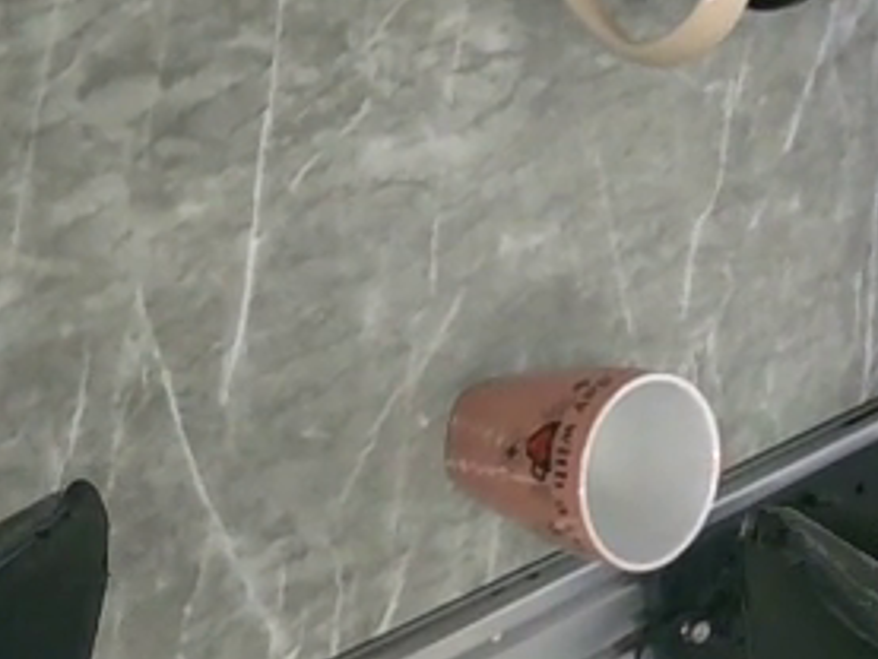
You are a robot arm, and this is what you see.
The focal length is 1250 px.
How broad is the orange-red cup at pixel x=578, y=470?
Around 64 mm.
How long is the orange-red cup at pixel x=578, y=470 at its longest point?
Around 101 mm.
